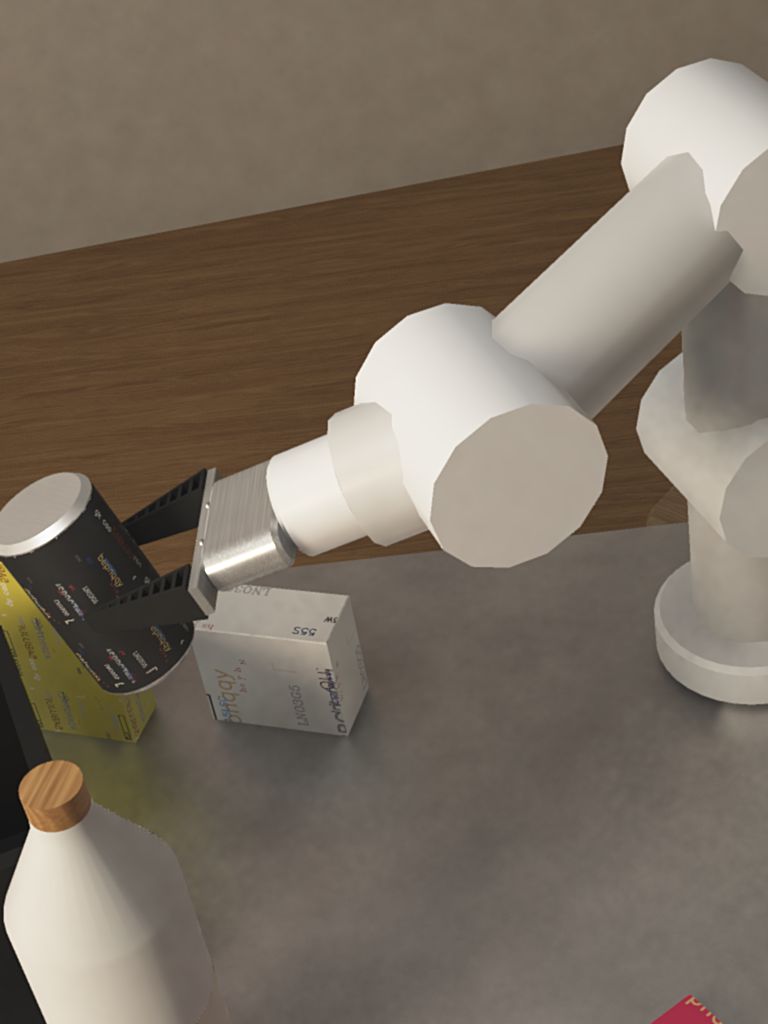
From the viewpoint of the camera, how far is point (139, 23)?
10.787 feet

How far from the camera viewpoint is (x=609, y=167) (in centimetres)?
349.4

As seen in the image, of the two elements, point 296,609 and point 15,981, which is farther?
point 296,609

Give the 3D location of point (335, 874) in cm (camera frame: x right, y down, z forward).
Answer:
(-3.1, 23.3, 117.5)

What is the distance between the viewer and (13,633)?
1.256m

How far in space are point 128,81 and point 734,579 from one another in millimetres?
2413

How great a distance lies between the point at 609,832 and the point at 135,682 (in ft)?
1.086

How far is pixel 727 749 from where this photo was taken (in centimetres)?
120.9

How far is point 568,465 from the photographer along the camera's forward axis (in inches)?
36.92

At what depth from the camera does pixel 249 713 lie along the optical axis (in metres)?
1.284

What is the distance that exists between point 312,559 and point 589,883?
5.274 feet

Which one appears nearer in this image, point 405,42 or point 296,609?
point 296,609

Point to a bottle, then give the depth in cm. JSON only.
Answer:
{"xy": [104, 914], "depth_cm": 85.1}

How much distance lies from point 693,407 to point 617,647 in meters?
0.230

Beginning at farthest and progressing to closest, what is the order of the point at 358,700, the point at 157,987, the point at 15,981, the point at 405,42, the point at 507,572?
the point at 405,42, the point at 507,572, the point at 358,700, the point at 15,981, the point at 157,987

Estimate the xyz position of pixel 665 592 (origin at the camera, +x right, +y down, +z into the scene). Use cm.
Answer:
(19.8, 5.7, 128.3)

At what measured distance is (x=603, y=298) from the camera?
0.970 meters

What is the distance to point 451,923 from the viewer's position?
1132mm
